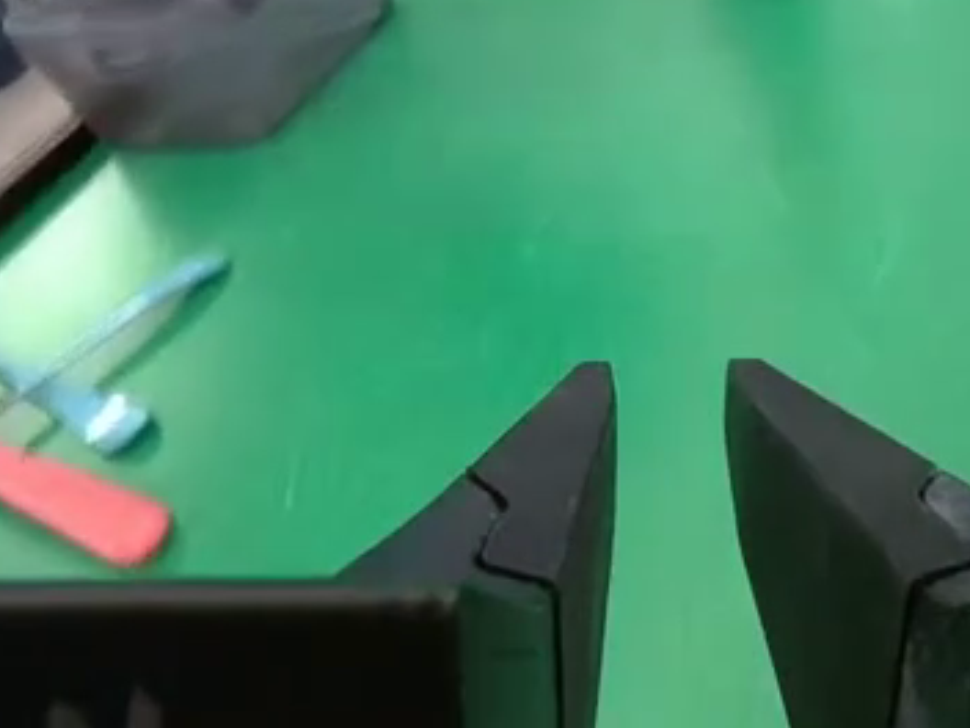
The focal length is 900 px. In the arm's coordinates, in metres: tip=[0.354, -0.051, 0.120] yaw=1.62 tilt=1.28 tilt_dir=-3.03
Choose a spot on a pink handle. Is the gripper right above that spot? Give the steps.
Pink handle: at (108, 517)
Where the gripper would land: below the picture
Gap right in the picture ≈ -0.188 m
Gap up in the picture ≈ 0.095 m
Picture right, in the arm's axes = (cos(yaw), sin(yaw)) = (cos(1.62), sin(1.62)) = (-0.049, 0.999)
Picture up, in the arm's axes = (-sin(yaw), cos(yaw)) = (-0.999, -0.049)
Move = gap right × picture right + gap up × picture up = -0.188 × (-0.049, 0.999) + 0.095 × (-0.999, -0.049) = (-0.086, -0.192) m
Target = tip + move = (0.354, -0.051) + (-0.086, -0.192) = (0.268, -0.243) m
Distance to move = √((-0.086)² + (-0.192)²) = 0.210 m
Lined up (within 0.02 m)? 0.210 ≥ 0.02, so no
